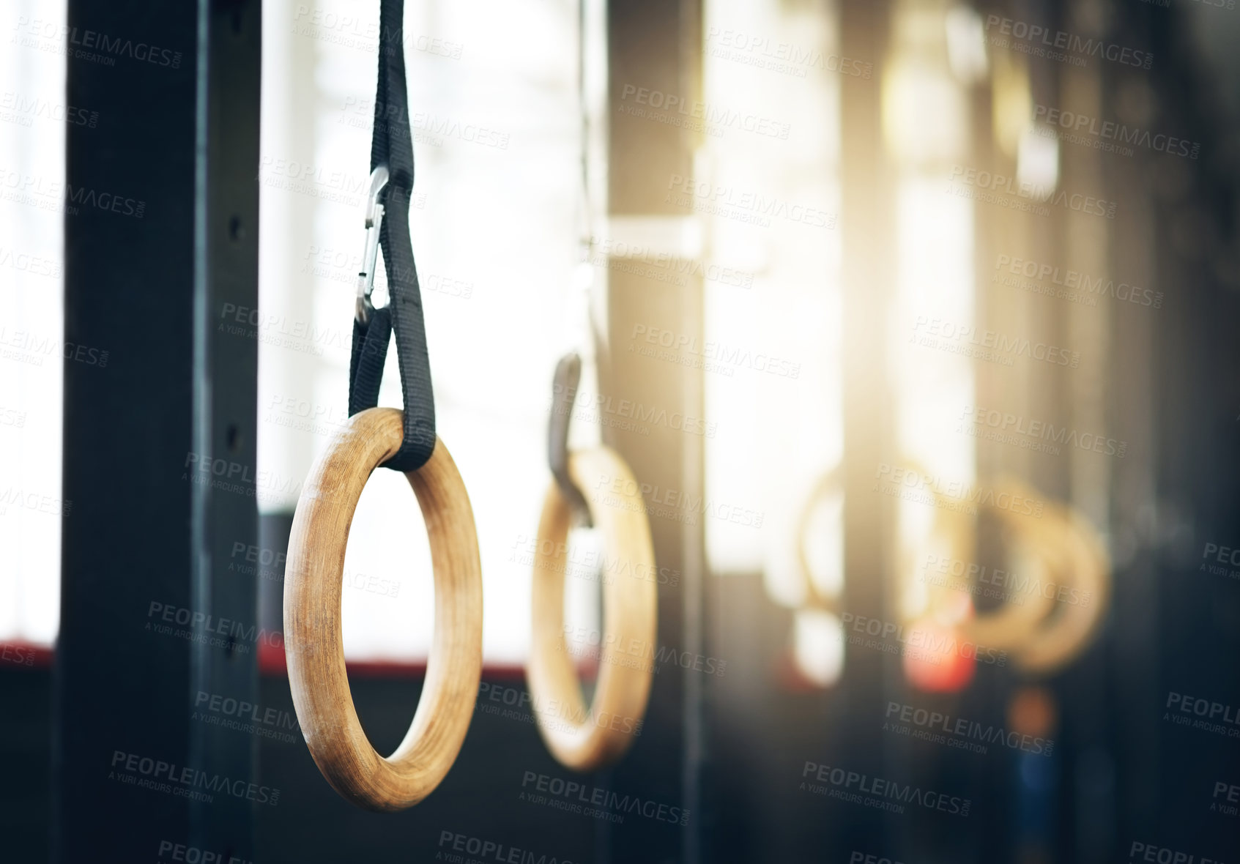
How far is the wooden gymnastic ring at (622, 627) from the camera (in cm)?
174.2
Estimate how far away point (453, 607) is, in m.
1.49
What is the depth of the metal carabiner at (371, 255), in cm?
152.3
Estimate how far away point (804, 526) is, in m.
2.89
